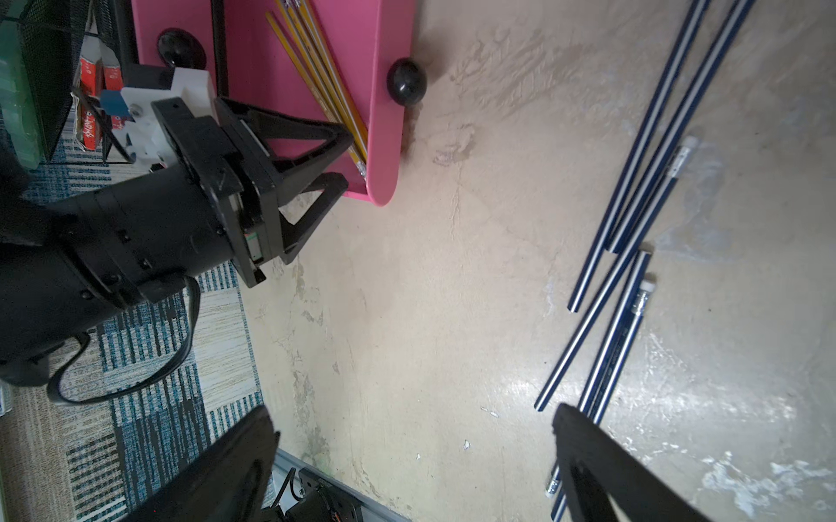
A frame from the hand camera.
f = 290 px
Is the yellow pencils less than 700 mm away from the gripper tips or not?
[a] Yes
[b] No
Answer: a
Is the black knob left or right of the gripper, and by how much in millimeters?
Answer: 7 mm to the left
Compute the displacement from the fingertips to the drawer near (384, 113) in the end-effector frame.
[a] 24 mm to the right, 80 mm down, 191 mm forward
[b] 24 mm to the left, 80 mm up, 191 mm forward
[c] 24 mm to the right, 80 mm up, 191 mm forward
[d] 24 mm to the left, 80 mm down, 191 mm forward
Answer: b
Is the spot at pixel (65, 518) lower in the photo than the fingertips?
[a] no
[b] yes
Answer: b
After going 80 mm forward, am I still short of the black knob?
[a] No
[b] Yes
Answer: b
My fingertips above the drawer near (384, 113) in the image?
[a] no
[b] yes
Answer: a
